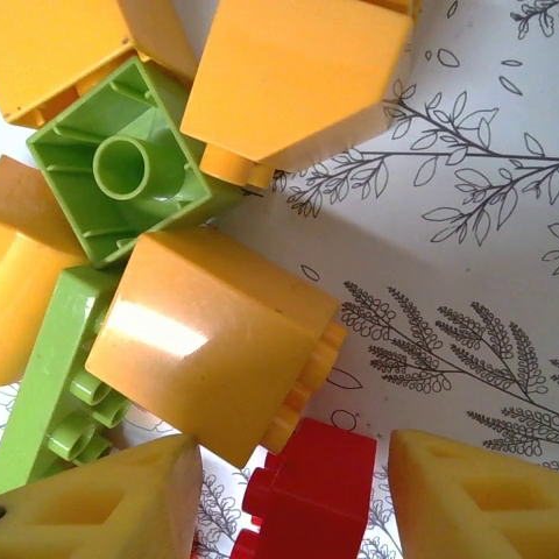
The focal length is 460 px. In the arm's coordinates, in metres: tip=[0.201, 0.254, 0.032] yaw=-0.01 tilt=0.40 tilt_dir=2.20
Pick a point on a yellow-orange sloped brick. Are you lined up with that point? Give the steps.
Yellow-orange sloped brick: pixel (217, 349)
Where the gripper would land: (295, 452)
Offset right in the image ~ -0.012 m
Offset up in the image ~ 0.024 m
Image right, in the arm's axes = (cos(yaw), sin(yaw)) = (cos(-0.01), sin(-0.01)) = (1.000, -0.010)
Image up, in the arm's axes = (-sin(yaw), cos(yaw)) = (0.010, 1.000)
Move = offset right * image right + offset up * image up = -0.012 * (1.000, -0.010) + 0.024 * (0.010, 1.000) = (-0.012, 0.024) m
Goal = tip + move = (0.201, 0.254) + (-0.012, 0.024) = (0.189, 0.278) m
Distance to move = sqrt((-0.012)**2 + 0.024**2) = 0.027 m
Lined up (within 0.02 m)? 0.027 >= 0.02, so no
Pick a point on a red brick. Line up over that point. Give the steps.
Red brick: pixel (316, 489)
Where the gripper would land: (295, 452)
Offset right in the image ~ 0.005 m
Offset up in the image ~ -0.006 m
Image right, in the arm's axes = (cos(yaw), sin(yaw)) = (cos(-0.01), sin(-0.01)) = (1.000, -0.010)
Image up, in the arm's axes = (-sin(yaw), cos(yaw)) = (0.010, 1.000)
Move = offset right * image right + offset up * image up = 0.005 * (1.000, -0.010) + (-0.006) * (0.010, 1.000) = (0.005, -0.006) m
Goal = tip + move = (0.201, 0.254) + (0.005, -0.006) = (0.206, 0.248) m
Distance to move = sqrt(0.005**2 + (-0.006)**2) = 0.008 m
Lined up before moving (within 0.02 m)? 0.008 < 0.02, so yes
